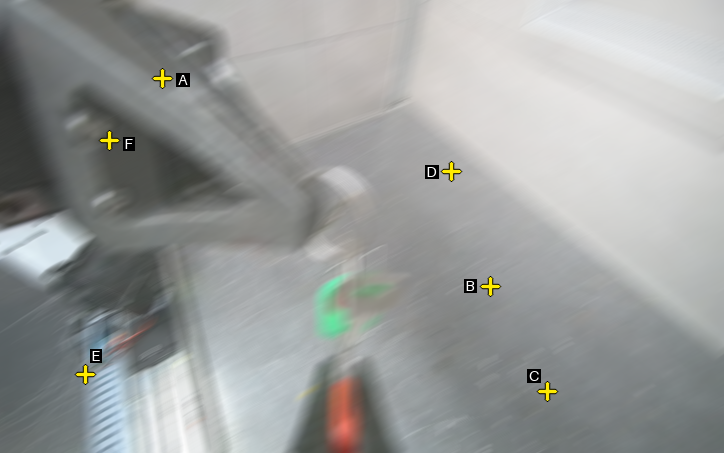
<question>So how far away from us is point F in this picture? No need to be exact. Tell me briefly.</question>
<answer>Close to 3 in.</answer>
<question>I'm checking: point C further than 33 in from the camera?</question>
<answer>No.</answer>
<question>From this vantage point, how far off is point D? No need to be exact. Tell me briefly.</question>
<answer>Looks like 24 in.</answer>
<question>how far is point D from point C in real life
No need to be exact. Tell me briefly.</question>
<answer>I'd say 17 in.</answer>
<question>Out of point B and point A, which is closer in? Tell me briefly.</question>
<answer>Point A.</answer>
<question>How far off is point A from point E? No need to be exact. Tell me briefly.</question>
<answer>About 20 in.</answer>
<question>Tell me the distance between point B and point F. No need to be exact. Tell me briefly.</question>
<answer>Estimated: 20 in.</answer>
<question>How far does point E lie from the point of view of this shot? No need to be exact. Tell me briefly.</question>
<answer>It's about 14 in away.</answer>
